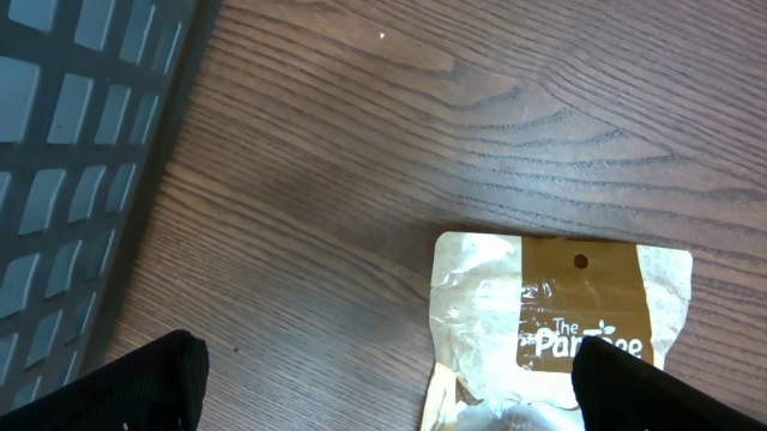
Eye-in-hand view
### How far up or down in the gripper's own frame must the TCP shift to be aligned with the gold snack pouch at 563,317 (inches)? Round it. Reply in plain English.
The up/down offset of the gold snack pouch at 563,317 from the tool axis, in the gripper's own frame, is 2in down.

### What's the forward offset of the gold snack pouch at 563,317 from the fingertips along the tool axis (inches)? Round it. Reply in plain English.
The approach depth from the fingertips to the gold snack pouch at 563,317 is about 3in.

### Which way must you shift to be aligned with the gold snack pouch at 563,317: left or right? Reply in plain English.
Relative to the gripper, the gold snack pouch at 563,317 is on the right.

